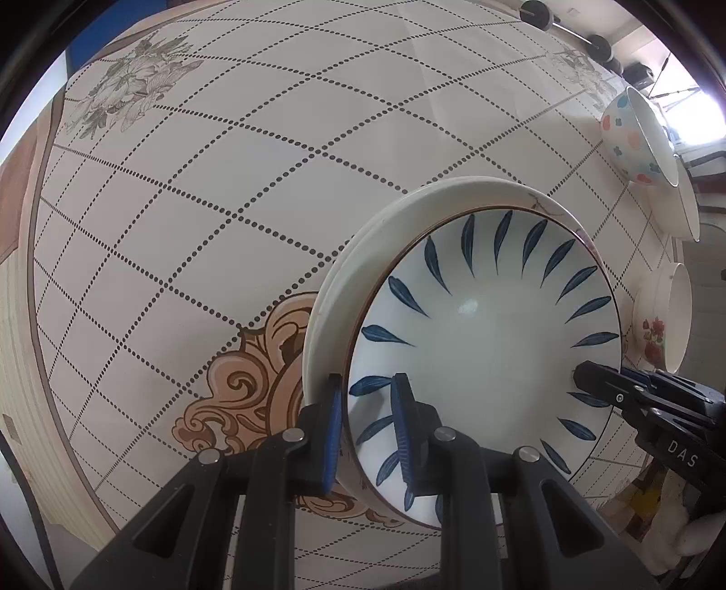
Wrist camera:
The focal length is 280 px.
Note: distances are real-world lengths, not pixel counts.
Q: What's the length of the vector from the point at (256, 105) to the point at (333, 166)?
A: 7.6 cm
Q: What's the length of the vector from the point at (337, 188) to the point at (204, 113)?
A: 11.8 cm
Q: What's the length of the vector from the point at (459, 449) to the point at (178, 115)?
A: 25.3 cm
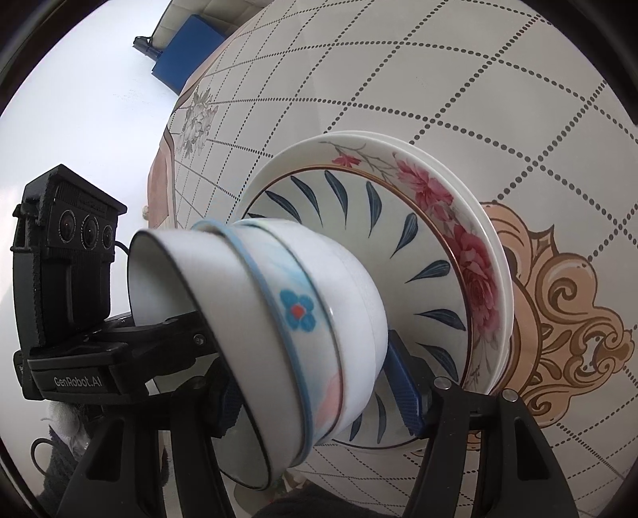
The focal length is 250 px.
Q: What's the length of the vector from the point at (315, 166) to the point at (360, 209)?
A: 3.3 cm
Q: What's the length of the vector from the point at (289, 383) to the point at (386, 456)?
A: 19.3 cm
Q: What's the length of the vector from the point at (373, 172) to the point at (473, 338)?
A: 8.4 cm
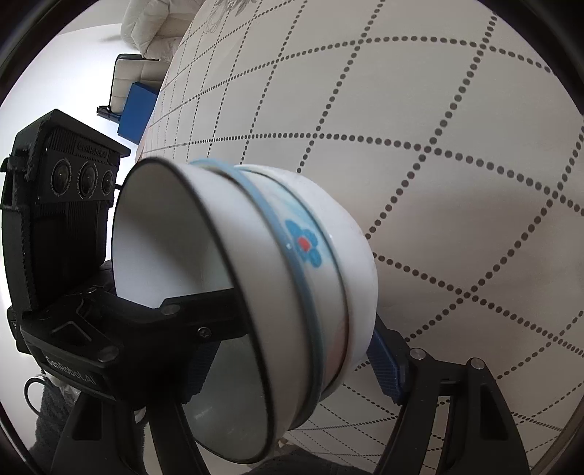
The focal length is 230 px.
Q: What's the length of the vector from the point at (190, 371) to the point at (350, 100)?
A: 13.9 cm
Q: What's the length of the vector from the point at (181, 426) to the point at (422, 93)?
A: 14.7 cm
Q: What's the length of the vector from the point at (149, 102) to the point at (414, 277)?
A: 114.7 cm
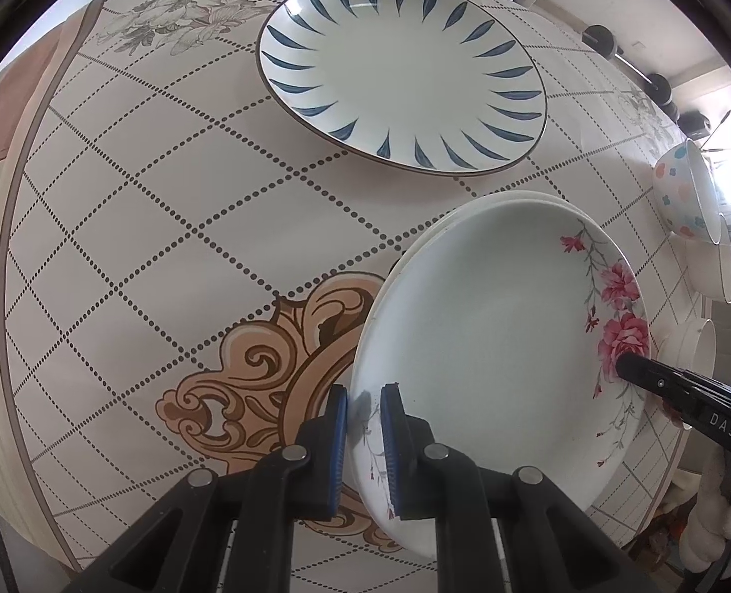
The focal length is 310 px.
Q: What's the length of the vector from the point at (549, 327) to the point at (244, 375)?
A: 18.0 cm
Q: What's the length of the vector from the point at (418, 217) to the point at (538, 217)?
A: 6.5 cm
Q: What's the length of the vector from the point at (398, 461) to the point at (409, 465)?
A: 0.3 cm
